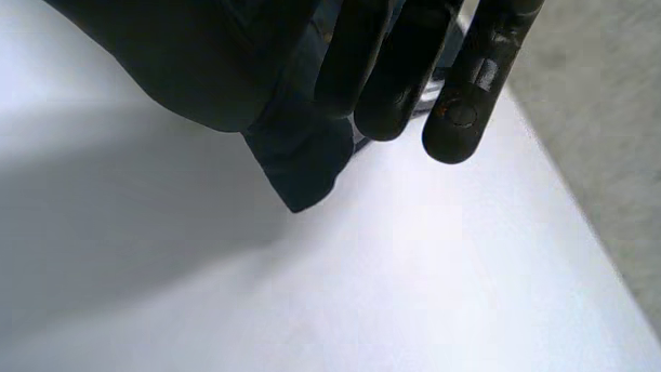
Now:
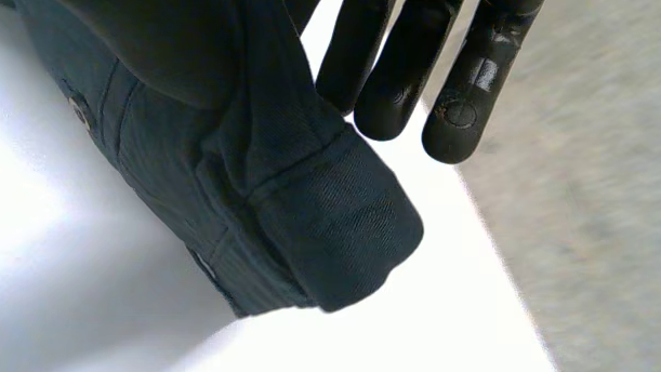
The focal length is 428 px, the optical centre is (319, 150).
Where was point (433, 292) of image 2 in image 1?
[521, 236]
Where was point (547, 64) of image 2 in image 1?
out of view
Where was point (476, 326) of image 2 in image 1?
[569, 276]
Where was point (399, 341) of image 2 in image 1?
[500, 301]
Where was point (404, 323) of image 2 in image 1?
[501, 278]
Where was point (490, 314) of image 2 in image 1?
[579, 260]
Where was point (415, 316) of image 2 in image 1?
[511, 267]
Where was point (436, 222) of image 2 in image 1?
[505, 152]
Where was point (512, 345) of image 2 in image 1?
[605, 297]
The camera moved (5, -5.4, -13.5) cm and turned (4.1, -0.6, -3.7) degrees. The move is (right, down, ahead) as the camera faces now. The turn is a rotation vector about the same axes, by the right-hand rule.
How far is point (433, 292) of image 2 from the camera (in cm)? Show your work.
In image 1: (521, 236)
Lens distortion: small
Corrected for the turn = (521, 236) rotated by (-4.1, 0.6, 3.7) degrees = (523, 282)
Shift in x = 523 - 433 = 90 px
Pixels from centre = 523 - 319 = 204 px
Depth = (focal length * move right - pixels from centre * move ahead) / shift = (428 * 5 - 204 * (-13.5)) / 90 = (2140 - (-2754)) / 90 = 4894 / 90 = 54.4 cm
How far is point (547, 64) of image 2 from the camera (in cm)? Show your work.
In image 1: out of view, so can't triangulate
Estimated depth: about 65.9 cm
